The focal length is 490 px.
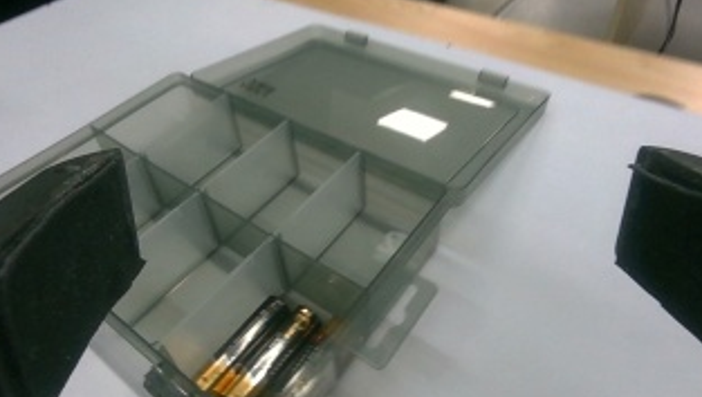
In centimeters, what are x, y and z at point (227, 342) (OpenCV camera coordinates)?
(-5.2, 6.0, 20.6)

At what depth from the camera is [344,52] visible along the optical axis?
37.9cm

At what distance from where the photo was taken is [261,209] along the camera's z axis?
0.894ft

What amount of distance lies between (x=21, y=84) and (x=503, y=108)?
38.1cm

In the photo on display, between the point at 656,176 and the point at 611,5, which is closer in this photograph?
the point at 656,176

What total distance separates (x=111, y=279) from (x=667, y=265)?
0.290ft

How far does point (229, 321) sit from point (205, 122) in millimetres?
126

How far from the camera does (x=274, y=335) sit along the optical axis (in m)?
0.207

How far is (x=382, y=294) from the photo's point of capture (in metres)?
0.190

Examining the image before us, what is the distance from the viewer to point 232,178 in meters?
0.244

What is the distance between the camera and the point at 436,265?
24.3 cm

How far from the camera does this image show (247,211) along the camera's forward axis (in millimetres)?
266

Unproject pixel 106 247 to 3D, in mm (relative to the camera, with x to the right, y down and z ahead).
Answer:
(-39, 8, 77)

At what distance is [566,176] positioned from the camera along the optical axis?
28.0cm

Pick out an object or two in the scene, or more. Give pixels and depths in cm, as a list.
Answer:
- batteries (259, 348): 20.2 cm

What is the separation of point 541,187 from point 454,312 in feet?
0.321

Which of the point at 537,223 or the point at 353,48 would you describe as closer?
the point at 537,223

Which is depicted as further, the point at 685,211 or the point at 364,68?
the point at 364,68
